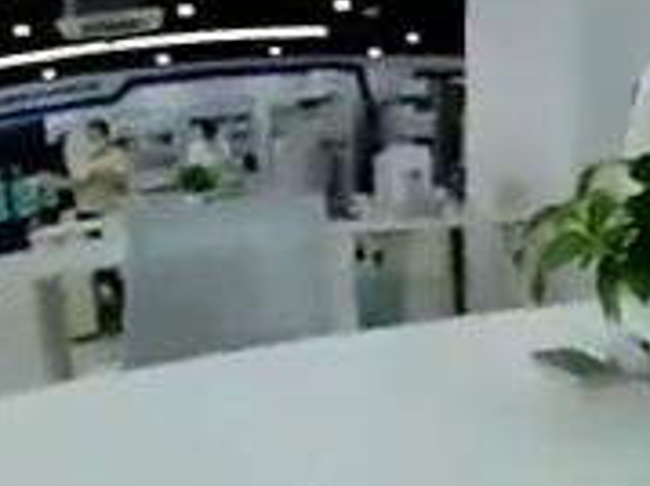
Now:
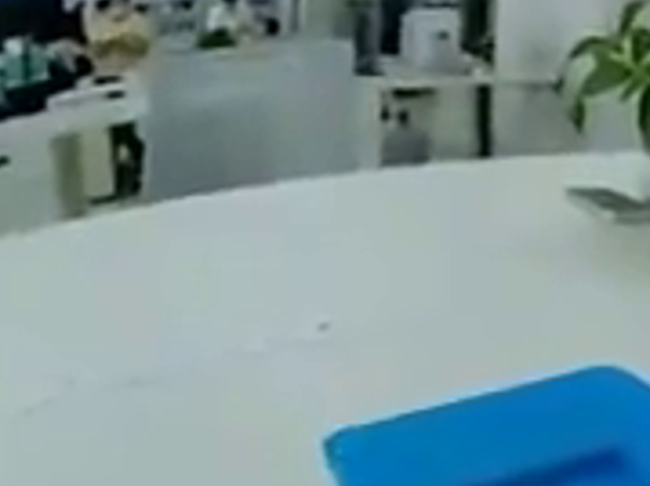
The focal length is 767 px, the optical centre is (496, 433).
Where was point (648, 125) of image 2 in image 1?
[606, 291]
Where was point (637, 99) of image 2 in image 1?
[594, 267]
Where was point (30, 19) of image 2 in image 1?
[13, 152]
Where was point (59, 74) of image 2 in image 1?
[42, 209]
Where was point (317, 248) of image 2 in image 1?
[290, 425]
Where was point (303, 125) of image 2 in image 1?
[280, 273]
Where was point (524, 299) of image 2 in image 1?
[489, 481]
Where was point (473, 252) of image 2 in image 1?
[441, 428]
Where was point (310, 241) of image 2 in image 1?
[283, 417]
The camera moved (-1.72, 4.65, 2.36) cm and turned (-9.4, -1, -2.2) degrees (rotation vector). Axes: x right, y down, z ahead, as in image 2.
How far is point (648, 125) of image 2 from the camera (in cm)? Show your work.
In image 1: (606, 291)
Lens distortion: too large to triangulate
Estimated depth ≈ 75.4 cm
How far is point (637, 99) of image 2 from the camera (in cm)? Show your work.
In image 1: (594, 267)
Lens distortion: too large to triangulate
Estimated depth ≈ 75.2 cm
